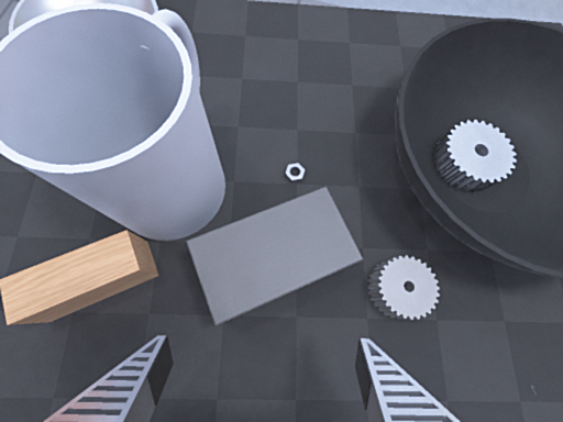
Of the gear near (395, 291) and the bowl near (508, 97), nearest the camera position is the gear.
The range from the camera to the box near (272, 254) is 6.6 inches.
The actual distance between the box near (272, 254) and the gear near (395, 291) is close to 3.2 inches.
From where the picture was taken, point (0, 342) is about 7.1 inches away.
